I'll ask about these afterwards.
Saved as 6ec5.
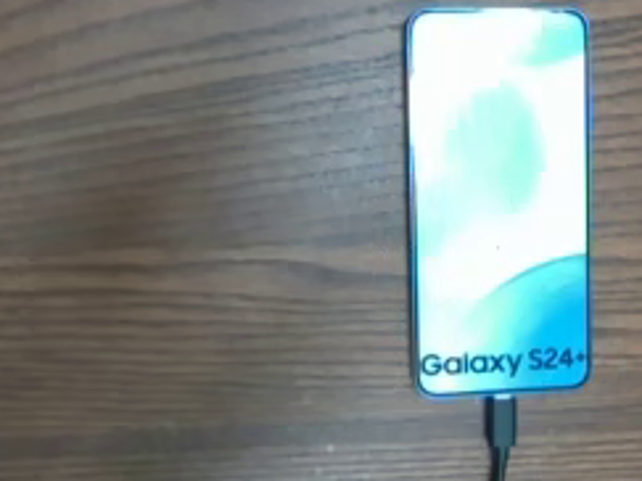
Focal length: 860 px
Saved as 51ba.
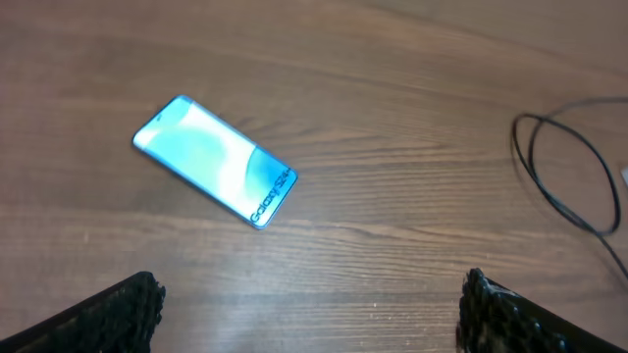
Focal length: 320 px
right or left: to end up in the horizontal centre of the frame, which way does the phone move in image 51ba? right
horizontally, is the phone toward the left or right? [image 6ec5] right
